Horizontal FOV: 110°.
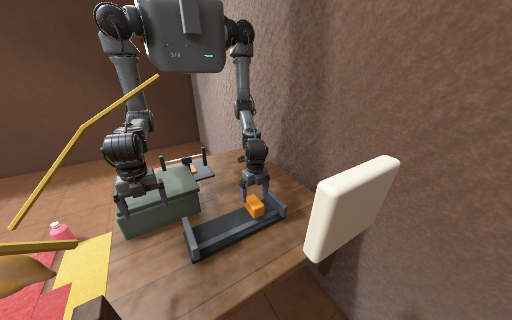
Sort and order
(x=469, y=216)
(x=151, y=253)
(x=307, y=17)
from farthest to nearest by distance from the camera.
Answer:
(x=307, y=17)
(x=151, y=253)
(x=469, y=216)

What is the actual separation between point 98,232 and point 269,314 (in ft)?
5.005

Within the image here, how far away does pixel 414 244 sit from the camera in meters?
0.654

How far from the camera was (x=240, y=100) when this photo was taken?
90.4cm

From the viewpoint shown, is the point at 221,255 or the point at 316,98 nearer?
the point at 221,255

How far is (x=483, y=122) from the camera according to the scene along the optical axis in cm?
45.3

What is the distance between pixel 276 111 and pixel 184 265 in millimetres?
945

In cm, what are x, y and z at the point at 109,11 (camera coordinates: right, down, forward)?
(-46.5, -47.1, 57.1)

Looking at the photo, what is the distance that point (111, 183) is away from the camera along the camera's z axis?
213.0cm

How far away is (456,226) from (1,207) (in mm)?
3344

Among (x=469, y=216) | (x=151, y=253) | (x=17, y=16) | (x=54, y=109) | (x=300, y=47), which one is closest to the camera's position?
(x=469, y=216)

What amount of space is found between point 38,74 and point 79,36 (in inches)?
24.01

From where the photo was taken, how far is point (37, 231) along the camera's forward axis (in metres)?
1.530

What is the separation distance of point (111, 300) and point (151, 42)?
0.867m

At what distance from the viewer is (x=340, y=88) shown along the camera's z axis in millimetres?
754

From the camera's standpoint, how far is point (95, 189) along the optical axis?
79.88 inches

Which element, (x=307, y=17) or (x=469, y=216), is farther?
(x=307, y=17)

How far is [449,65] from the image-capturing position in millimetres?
479

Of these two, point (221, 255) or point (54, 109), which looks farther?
point (54, 109)

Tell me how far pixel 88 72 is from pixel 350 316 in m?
3.423

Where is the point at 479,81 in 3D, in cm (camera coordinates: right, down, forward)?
(55.0, -19.3, 44.3)

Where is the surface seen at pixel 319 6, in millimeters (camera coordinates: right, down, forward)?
(264, -637, 747)

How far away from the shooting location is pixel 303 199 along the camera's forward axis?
93.0cm
